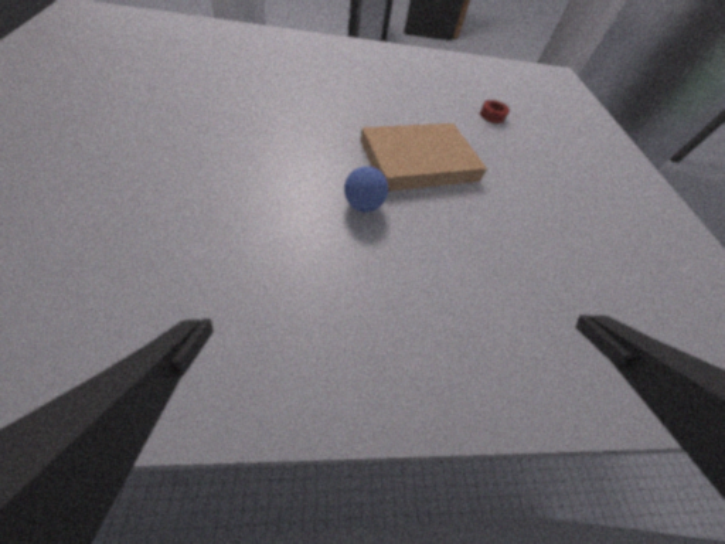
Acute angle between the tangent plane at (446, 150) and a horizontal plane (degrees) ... 0
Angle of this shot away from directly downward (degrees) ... 35
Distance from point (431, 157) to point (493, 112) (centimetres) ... 22.0
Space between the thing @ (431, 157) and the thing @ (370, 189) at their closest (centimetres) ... 1.4
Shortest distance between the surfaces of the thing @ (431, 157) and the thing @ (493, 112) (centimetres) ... 10.8
